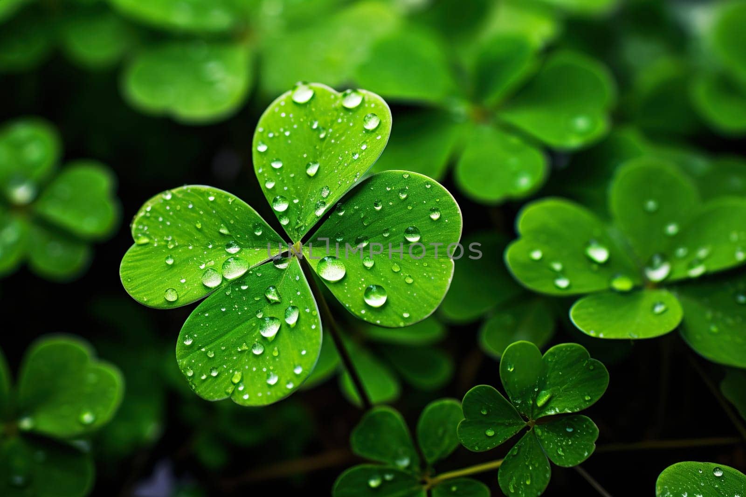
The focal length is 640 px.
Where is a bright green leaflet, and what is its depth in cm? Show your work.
Pixel: (192, 245)
Edges: (119, 273), (263, 219)
Apparent span = √((263 - 119)² + (273 - 219)²) = 154 px
Real span ≈ 1.6 cm
Distance = focal length × real span / apparent span = 640 × 1.6 / 154 = 6.6 cm
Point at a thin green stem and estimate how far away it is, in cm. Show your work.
Pixel: (335, 336)
Edges: (299, 258), (368, 409)
Apparent span = √((368 - 299)² + (409 - 258)²) = 166 px
Real span ≈ 1.8 cm
Distance = focal length × real span / apparent span = 640 × 1.8 / 166 = 6.9 cm
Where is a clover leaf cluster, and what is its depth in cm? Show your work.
Pixel: (269, 269)
Edges: (177, 346), (412, 173)
Apparent span = √((412 - 177)² + (346 - 173)²) = 292 px
Real span ≈ 3.0 cm
Distance = focal length × real span / apparent span = 640 × 3.0 / 292 = 6.6 cm
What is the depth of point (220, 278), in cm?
6.7
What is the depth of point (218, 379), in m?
0.063
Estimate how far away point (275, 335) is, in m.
0.064
